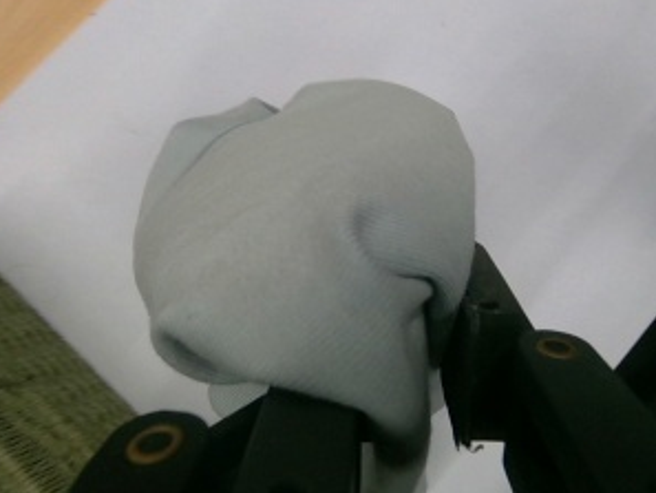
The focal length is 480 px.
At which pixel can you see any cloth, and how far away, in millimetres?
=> [314, 246], 70 mm
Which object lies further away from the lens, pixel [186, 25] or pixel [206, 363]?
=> pixel [186, 25]
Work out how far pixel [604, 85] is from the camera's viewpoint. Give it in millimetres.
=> 366 mm
